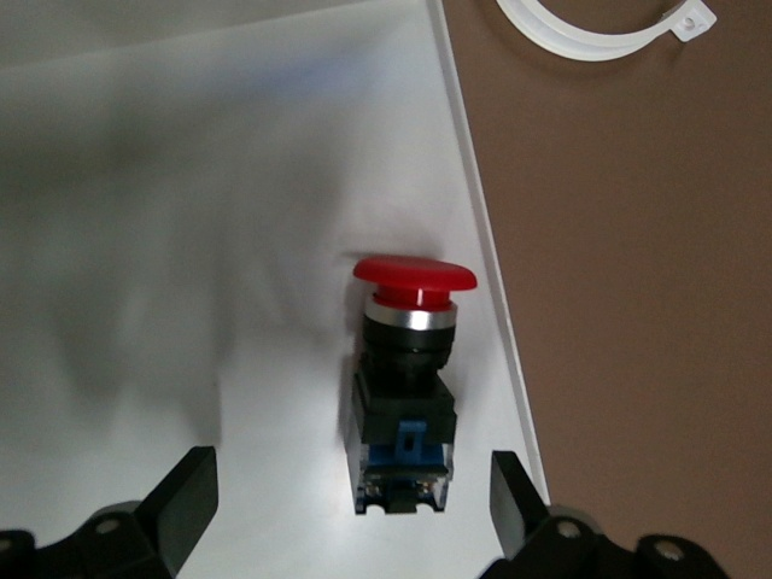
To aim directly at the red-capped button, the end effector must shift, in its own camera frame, up.
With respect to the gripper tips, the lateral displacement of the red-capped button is 1.7 cm to the right.
